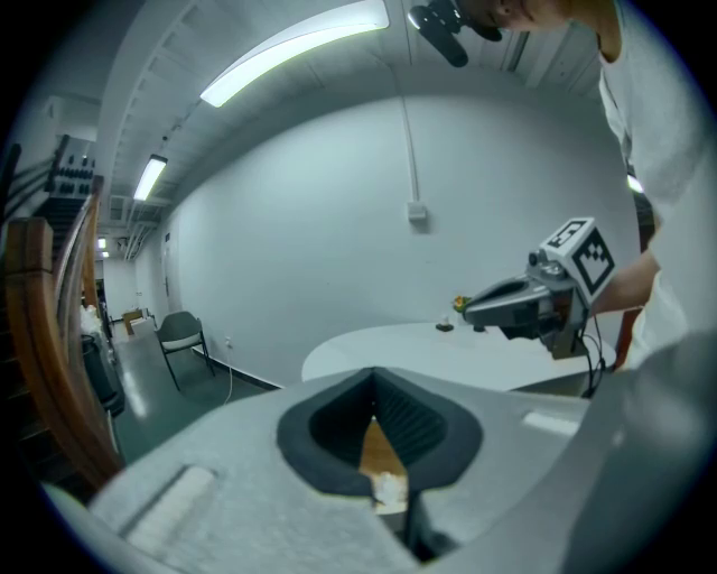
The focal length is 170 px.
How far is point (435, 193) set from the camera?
770mm

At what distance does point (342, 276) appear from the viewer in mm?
939

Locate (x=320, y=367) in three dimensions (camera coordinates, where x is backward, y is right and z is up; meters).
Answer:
(-0.499, -0.139, -0.263)

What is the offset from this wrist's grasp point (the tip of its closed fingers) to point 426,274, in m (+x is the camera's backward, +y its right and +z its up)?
(-0.716, 0.305, 0.109)

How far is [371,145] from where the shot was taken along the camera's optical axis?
816 millimetres

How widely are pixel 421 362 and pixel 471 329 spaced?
37.4cm

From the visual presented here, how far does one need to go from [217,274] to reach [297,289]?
3.074 feet

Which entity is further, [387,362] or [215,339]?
[215,339]

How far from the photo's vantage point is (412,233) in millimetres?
822

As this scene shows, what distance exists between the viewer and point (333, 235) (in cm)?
92.8

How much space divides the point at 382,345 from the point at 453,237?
623 mm

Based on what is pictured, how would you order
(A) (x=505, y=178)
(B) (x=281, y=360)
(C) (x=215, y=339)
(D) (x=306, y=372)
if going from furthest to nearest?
(C) (x=215, y=339) → (B) (x=281, y=360) → (A) (x=505, y=178) → (D) (x=306, y=372)

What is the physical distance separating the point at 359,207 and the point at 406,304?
1.902ft

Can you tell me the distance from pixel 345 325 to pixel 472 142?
1285 millimetres

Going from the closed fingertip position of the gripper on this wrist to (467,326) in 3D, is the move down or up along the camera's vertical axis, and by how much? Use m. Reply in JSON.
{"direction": "down", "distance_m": 0.147}

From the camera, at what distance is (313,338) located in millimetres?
1033

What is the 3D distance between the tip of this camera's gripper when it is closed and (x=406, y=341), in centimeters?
59.1

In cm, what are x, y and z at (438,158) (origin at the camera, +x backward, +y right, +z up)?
(-74.0, 39.7, 68.0)

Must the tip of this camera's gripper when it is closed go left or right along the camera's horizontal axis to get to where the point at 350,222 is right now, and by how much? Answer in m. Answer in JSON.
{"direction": "left", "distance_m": 0.088}

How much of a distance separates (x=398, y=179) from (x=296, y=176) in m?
0.663

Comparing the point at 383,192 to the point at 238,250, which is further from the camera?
the point at 238,250

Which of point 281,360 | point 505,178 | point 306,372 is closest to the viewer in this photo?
point 306,372

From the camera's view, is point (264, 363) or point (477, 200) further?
point (264, 363)

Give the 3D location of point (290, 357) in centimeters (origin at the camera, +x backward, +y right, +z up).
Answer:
(-110.4, -53.1, -51.9)

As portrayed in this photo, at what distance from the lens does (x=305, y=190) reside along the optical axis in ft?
3.105

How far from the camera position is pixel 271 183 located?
3.310 feet

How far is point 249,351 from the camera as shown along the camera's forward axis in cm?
122.5
